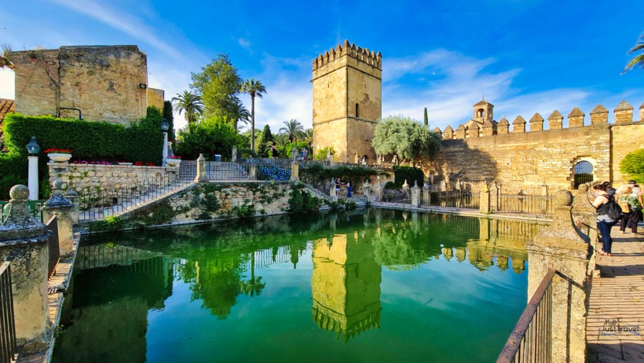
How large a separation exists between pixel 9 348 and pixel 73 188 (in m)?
10.7

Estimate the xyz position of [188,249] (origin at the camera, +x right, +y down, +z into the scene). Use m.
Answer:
(-3.82, 1.95, 7.97)

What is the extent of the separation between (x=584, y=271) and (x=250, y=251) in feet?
23.4

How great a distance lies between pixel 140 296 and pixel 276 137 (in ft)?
127

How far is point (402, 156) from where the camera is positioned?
27031 mm

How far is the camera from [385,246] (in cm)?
840

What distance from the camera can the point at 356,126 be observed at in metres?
29.9

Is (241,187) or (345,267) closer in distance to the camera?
(345,267)

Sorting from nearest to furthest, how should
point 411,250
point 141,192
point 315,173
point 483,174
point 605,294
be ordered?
point 605,294
point 411,250
point 141,192
point 315,173
point 483,174

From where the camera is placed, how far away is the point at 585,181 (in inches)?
859

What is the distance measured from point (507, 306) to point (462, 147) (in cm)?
2468

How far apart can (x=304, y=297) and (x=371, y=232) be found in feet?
18.6

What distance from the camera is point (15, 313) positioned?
110 inches

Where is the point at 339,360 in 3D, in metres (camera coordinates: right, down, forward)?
(0.22, 2.17, 3.37)

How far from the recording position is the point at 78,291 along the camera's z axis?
5.04m

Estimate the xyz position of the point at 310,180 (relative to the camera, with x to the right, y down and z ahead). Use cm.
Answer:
(-79, -9, 1891)

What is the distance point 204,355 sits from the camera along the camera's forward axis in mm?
3420

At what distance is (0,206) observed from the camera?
7.68 m

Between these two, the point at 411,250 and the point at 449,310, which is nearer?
the point at 449,310

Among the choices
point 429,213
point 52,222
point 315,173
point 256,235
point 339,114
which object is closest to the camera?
point 52,222

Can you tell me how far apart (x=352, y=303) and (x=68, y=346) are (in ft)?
13.0

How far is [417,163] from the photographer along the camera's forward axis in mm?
29750
